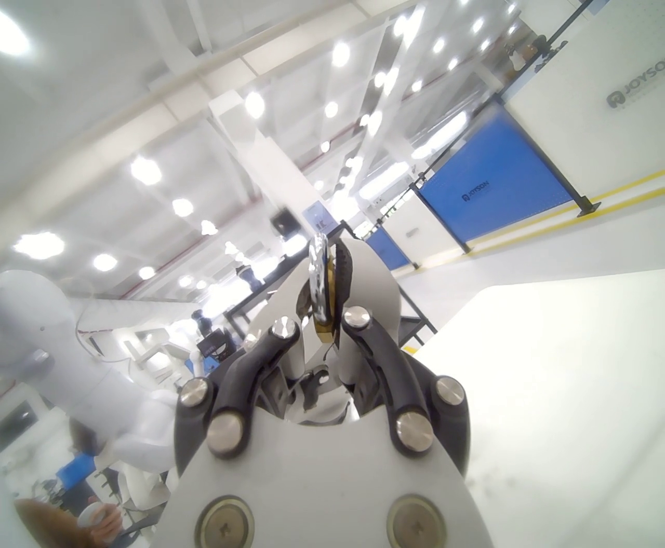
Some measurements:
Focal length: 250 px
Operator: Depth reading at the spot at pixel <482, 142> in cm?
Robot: 213 centimeters, roughly.
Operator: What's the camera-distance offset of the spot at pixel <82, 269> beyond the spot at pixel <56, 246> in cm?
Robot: It's 65 centimeters deeper.
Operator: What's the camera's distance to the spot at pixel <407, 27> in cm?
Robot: The camera is 441 centimeters from the spot at pixel <407, 27>.
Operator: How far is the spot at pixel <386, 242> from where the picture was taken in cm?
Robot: The camera is 445 centimeters from the spot at pixel <386, 242>.
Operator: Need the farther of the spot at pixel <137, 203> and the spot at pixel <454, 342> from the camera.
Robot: The spot at pixel <137, 203> lies farther out.
